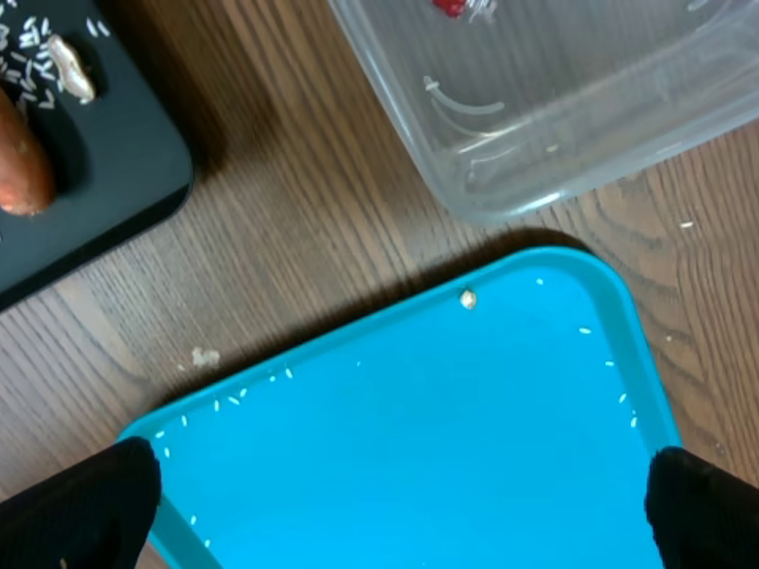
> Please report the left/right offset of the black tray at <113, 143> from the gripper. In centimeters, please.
13.7 centimeters left.
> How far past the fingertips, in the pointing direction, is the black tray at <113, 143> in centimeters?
Approximately 17.3 centimeters.
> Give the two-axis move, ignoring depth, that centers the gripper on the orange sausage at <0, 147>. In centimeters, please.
17.2 centimeters left and 3.0 centimeters up should do it.
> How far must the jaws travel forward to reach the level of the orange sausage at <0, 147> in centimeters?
That'd be 14.8 centimeters.
